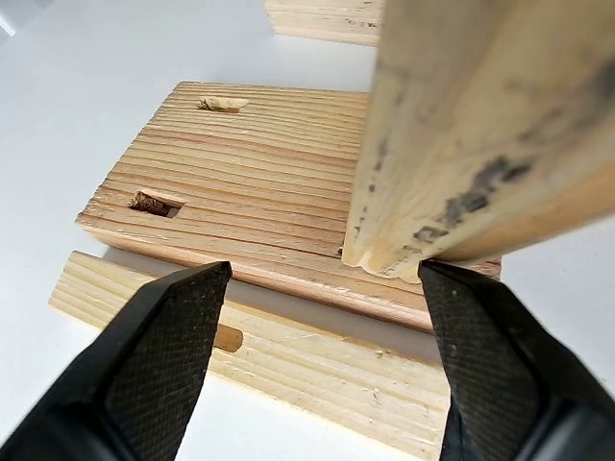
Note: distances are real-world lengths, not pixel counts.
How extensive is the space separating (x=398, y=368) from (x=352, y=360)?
0.019 metres

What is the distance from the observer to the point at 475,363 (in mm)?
66

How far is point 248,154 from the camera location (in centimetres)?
17.4

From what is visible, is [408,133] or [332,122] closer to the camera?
[408,133]

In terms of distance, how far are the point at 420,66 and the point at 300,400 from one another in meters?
0.124

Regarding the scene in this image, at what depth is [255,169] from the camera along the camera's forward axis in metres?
0.167

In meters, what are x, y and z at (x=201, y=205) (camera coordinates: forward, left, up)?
(0.159, 0.063, 0.024)

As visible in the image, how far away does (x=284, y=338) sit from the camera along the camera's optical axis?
136mm

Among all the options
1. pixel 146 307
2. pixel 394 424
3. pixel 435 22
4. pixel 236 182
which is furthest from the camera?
pixel 236 182

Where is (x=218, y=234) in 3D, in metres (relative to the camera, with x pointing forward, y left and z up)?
(0.148, 0.050, 0.007)

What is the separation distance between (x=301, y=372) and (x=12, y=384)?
6.96 inches

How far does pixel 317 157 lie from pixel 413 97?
4.49 inches

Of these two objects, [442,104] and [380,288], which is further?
[380,288]

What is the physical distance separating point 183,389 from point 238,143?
0.491ft

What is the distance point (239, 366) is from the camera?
135mm

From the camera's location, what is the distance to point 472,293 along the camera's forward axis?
0.222 feet

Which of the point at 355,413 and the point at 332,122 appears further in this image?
the point at 332,122

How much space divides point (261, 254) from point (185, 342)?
0.070 m

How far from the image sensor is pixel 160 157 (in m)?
0.184

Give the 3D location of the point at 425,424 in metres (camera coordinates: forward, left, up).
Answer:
(0.112, -0.042, -0.067)

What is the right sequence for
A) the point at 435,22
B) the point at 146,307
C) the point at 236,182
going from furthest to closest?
the point at 236,182
the point at 146,307
the point at 435,22

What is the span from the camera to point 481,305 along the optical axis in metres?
0.064

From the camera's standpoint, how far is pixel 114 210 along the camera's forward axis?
0.170 m
